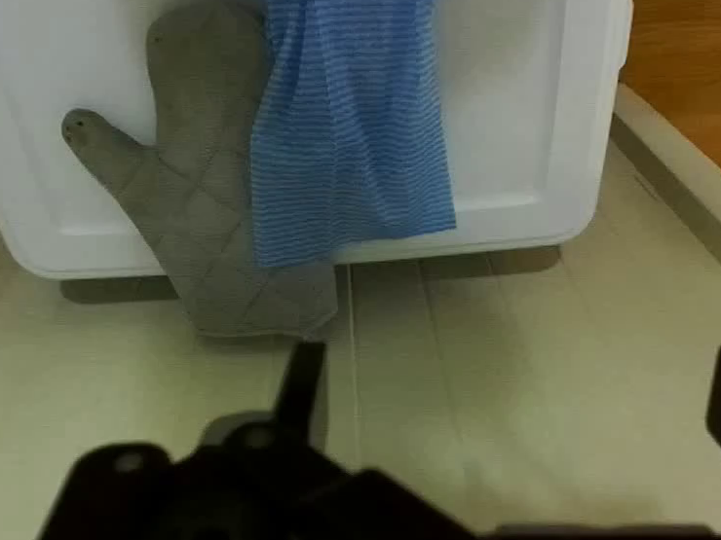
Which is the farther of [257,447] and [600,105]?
[600,105]

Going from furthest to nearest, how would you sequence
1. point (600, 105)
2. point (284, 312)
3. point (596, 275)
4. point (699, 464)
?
point (596, 275) > point (284, 312) > point (600, 105) > point (699, 464)

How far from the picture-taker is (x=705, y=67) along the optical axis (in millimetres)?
1409

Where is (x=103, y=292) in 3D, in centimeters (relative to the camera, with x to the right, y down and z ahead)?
(-30.7, 2.7, 86.4)

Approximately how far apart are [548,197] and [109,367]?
0.479m

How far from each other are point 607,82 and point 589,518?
14.87 inches

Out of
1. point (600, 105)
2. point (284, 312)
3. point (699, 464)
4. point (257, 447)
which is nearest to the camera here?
point (257, 447)

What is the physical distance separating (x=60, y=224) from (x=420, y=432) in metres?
0.398

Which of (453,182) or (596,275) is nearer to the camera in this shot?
(453,182)

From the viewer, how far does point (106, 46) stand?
611 mm

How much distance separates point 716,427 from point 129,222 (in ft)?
2.111

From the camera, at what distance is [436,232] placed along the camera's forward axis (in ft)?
2.318

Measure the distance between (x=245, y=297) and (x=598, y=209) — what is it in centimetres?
51.0

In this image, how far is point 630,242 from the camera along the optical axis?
34.57 inches

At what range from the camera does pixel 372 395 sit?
2.224 feet

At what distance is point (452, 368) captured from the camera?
703 mm

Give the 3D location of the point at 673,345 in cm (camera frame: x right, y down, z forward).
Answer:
(31.5, 7.7, 70.8)

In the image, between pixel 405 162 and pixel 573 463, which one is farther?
pixel 405 162

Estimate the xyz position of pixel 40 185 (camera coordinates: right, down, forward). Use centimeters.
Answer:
(-29.5, -7.8, 67.2)

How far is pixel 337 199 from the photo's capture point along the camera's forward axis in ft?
2.205

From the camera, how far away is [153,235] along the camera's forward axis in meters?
0.689

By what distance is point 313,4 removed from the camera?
0.542 metres

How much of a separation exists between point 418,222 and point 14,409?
17.04 inches
